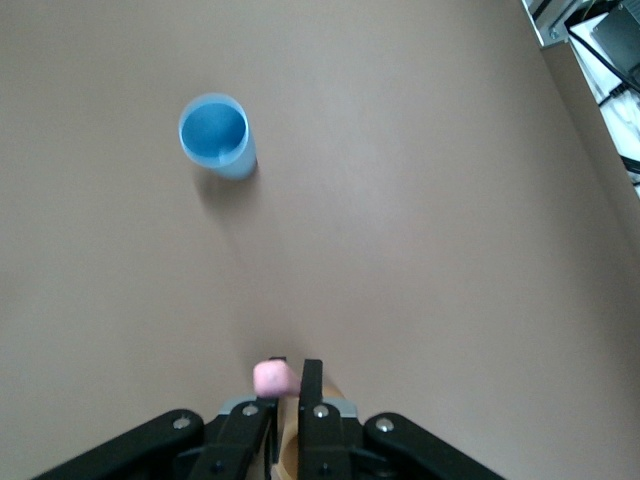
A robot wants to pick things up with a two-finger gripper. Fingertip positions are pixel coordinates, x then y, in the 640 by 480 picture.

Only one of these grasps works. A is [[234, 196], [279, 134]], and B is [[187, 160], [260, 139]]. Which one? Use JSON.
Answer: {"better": "B", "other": "slips"}

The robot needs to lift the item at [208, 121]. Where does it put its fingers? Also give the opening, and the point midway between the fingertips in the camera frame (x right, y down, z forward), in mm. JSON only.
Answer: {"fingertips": [[190, 163], [250, 114]], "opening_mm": 90, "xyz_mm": [-118, -119, 447]}

